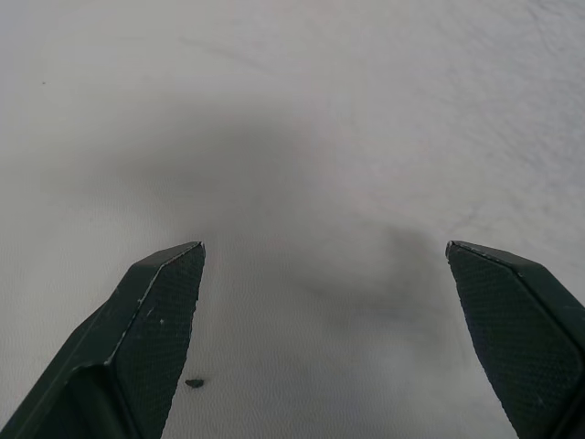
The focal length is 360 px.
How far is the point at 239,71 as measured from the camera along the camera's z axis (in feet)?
0.494

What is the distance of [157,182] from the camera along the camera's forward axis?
0.127m

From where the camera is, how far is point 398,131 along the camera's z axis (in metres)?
0.135

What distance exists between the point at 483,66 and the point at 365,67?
51mm

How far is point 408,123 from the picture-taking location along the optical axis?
0.449 ft

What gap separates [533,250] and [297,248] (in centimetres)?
7.8

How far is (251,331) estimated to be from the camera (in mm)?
104

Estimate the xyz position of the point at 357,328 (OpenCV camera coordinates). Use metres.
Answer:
(0.019, 0.031, 0.105)

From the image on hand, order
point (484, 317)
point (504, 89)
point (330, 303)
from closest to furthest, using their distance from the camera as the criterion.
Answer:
point (484, 317) < point (330, 303) < point (504, 89)

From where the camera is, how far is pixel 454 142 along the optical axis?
13.4 cm

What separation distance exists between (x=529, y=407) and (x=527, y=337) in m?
0.013

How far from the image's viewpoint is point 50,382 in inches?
2.13

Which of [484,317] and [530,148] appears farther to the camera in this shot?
[530,148]

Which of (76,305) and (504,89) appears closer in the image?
(76,305)

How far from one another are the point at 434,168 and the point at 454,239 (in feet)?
0.088

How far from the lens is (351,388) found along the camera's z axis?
9.8 cm

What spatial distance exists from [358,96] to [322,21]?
1.84 inches

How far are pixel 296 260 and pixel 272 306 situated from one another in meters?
0.016

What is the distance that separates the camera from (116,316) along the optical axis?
62 millimetres

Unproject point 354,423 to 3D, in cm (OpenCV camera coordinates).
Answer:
(1.6, 5.3, 9.4)

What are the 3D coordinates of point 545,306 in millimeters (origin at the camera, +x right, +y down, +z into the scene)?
(45, 15, 64)

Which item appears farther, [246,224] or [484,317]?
[246,224]

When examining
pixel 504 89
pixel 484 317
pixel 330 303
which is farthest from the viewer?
pixel 504 89
